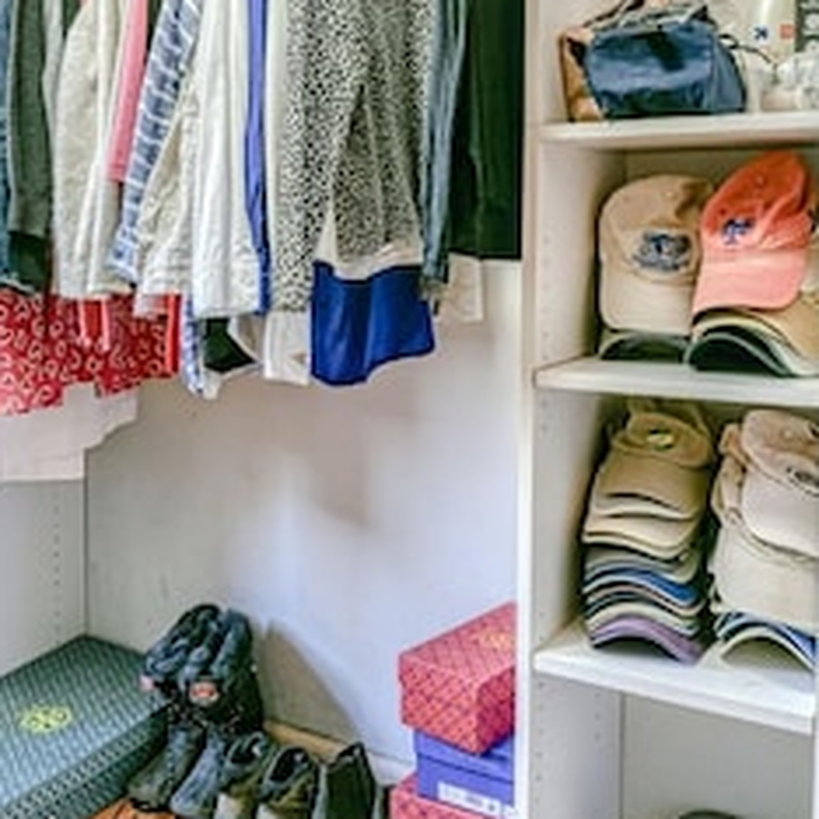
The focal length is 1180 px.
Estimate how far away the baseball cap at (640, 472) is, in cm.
161.3
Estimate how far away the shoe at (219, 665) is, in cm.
222.1
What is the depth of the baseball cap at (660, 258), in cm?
159.0
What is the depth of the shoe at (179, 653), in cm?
227.2
